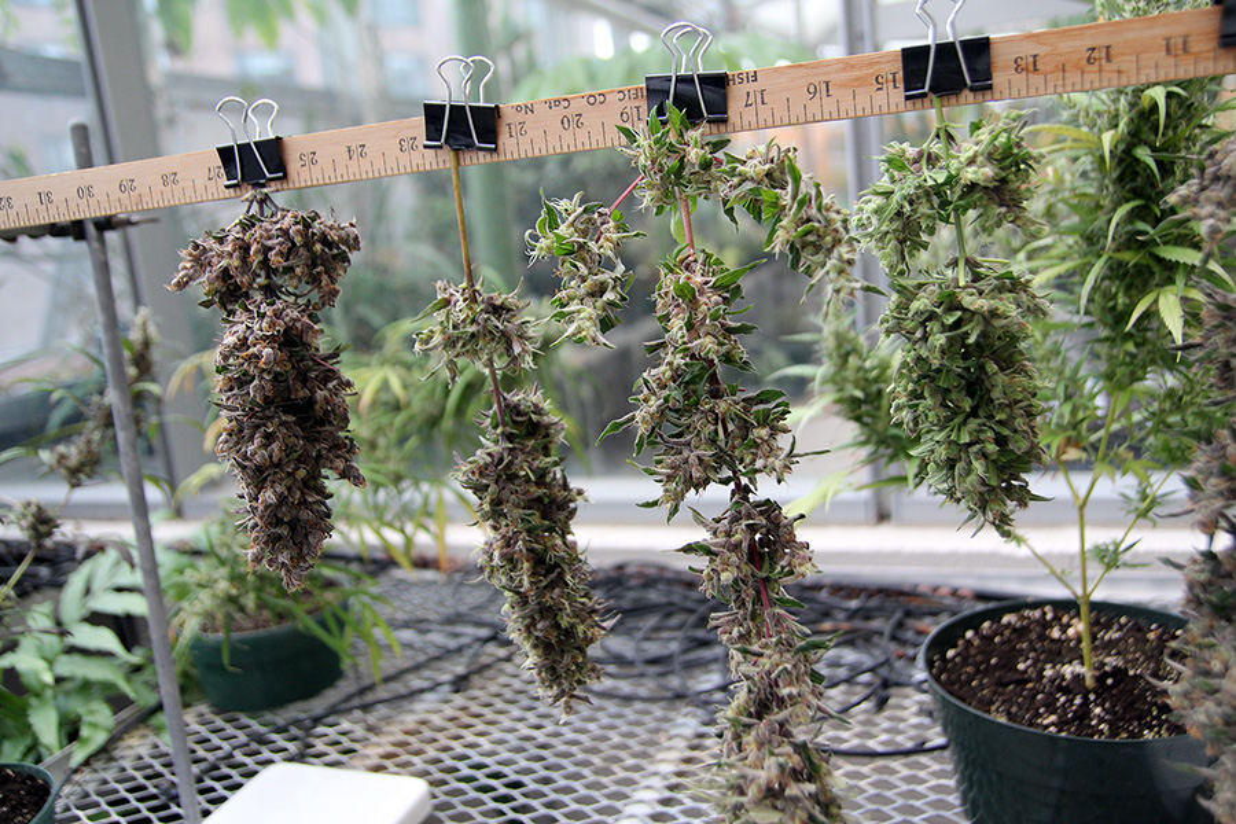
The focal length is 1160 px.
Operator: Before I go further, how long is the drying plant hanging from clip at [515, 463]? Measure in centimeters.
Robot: 33.6cm
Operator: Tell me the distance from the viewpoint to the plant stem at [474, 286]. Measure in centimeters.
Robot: 58.5cm
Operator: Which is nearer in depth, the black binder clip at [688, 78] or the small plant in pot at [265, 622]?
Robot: The black binder clip
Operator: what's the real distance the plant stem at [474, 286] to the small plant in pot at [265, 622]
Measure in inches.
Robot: 20.0in
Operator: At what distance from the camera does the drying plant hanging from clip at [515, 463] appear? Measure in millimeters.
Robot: 594mm
